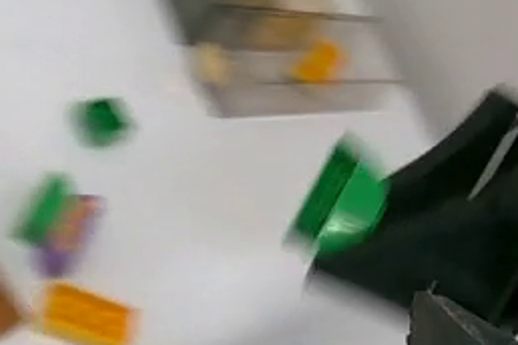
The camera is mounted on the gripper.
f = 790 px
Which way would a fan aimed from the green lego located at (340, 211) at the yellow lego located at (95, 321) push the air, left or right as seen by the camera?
Left
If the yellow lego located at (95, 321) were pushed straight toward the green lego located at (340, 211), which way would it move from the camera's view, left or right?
Right
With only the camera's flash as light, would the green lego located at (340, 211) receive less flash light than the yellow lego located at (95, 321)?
No
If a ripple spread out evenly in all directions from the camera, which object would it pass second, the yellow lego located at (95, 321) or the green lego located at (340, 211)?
The yellow lego
